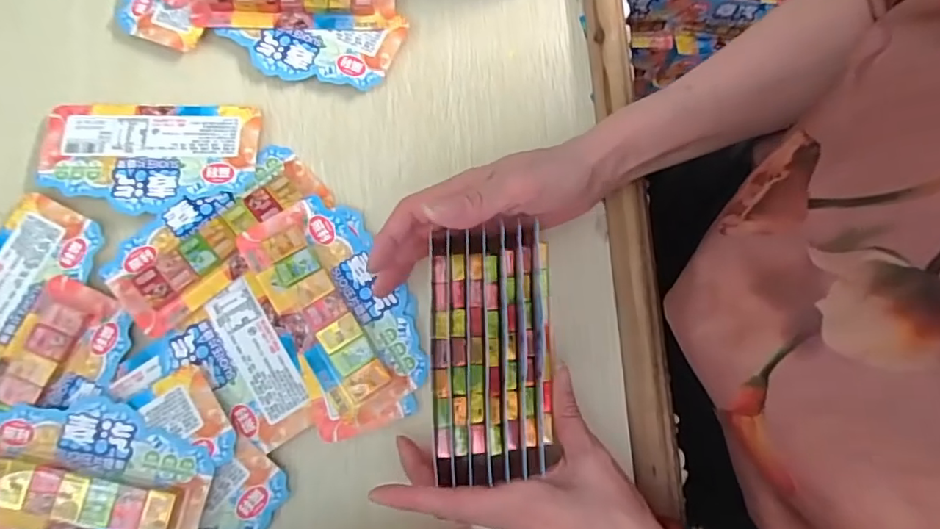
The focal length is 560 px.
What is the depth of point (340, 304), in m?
0.355
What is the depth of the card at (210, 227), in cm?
37.3
